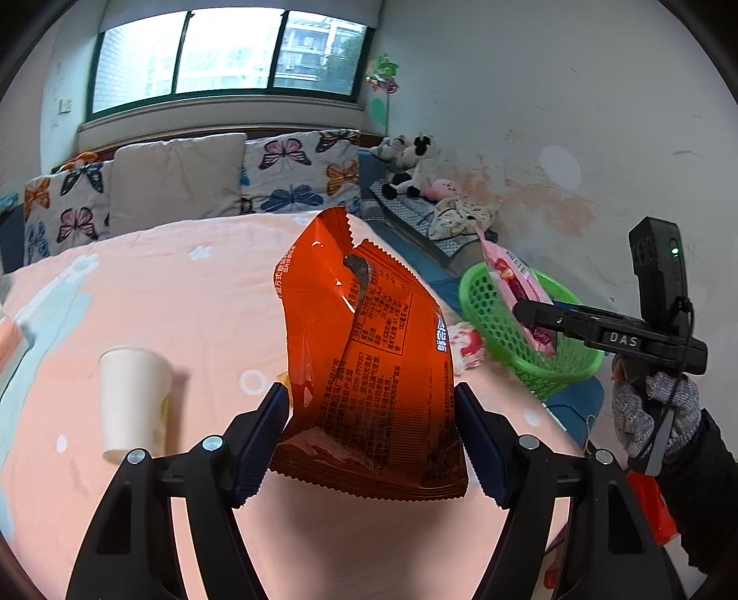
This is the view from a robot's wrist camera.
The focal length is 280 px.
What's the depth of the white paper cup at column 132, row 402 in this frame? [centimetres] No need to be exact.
About 14 centimetres.
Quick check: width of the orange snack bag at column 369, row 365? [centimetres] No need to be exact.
About 7 centimetres.
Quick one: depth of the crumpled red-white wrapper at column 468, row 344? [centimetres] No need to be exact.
About 29 centimetres.
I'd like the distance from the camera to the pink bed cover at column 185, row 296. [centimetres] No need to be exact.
About 31 centimetres.
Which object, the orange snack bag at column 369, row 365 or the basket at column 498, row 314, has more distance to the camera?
The basket.
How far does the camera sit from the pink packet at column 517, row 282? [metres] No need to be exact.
About 0.20 metres.
